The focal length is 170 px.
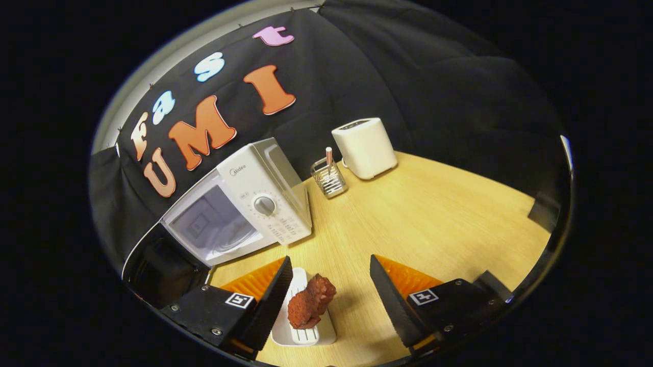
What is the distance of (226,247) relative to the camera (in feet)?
1.18

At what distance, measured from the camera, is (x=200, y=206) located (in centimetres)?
46.4

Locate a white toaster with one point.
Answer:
[365, 148]

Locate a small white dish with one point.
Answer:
(301, 334)

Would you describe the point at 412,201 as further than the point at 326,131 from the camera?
No

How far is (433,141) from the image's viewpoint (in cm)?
63.7

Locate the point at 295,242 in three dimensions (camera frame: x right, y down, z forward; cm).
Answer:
(-7.2, 14.0, 33.8)

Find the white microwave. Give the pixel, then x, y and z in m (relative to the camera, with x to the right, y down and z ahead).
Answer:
[265,188], at (-0.105, 0.003, 0.261)

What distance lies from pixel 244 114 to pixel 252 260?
0.63m

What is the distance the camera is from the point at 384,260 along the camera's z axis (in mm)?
124

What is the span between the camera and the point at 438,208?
0.23 meters

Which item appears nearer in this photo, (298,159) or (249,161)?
(249,161)

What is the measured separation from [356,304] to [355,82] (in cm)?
83.1

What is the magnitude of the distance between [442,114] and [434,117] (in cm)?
5.0

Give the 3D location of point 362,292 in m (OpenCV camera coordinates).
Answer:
(0.046, 0.156, 0.167)

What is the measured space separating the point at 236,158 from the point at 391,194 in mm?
311

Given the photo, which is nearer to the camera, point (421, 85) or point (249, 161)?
point (249, 161)

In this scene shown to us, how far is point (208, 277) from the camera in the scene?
314mm

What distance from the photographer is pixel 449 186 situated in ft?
0.85

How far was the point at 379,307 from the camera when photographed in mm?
137

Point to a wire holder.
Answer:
(329, 178)
